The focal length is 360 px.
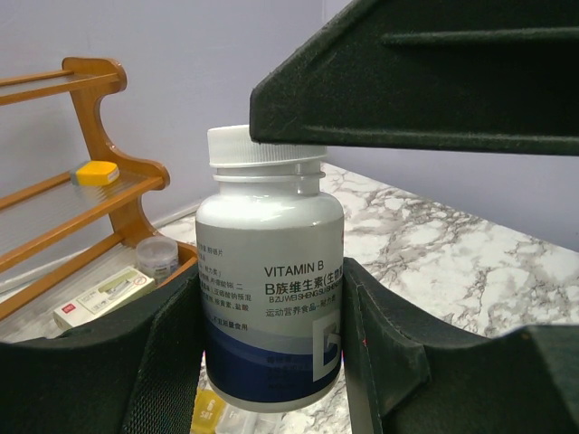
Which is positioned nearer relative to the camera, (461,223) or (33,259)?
(33,259)

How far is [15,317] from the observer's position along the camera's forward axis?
0.482 meters

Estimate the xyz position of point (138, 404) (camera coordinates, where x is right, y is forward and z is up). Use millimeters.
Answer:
(-32, 73, -38)

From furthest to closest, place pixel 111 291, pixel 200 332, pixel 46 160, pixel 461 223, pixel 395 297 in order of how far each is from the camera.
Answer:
1. pixel 461 223
2. pixel 46 160
3. pixel 111 291
4. pixel 200 332
5. pixel 395 297

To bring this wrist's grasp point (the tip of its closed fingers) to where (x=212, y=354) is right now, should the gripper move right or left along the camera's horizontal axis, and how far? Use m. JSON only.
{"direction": "left", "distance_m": 0.019}

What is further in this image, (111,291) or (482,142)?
(111,291)

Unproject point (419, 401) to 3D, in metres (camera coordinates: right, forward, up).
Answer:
(0.022, 0.061, -0.031)

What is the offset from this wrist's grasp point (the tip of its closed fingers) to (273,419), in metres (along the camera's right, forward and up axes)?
(-0.013, 0.218, -0.188)

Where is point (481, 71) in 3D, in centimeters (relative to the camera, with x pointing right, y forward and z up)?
(4.1, 7.6, 3.3)

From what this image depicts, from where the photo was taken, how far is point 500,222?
723 millimetres

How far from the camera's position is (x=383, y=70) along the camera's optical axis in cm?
7.8

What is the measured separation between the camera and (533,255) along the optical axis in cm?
60.8

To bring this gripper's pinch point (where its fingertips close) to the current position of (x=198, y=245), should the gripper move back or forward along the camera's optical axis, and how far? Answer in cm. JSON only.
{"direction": "back", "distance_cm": 3.6}

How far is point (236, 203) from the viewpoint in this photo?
4.06 inches

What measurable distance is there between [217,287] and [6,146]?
551 millimetres

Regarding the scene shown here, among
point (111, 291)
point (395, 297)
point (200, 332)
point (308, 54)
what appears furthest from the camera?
point (111, 291)

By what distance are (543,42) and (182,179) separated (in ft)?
2.324

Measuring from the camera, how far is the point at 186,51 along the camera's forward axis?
2.054 ft

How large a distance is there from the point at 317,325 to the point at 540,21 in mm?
92

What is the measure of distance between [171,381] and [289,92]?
0.259 feet

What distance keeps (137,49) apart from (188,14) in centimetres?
11.2

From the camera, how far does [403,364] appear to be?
0.213 ft

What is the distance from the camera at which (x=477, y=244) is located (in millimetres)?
636

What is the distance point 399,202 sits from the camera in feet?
2.518

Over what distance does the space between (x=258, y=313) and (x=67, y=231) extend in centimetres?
37.1

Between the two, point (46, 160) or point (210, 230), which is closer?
point (210, 230)

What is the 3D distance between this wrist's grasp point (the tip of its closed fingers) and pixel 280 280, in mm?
48
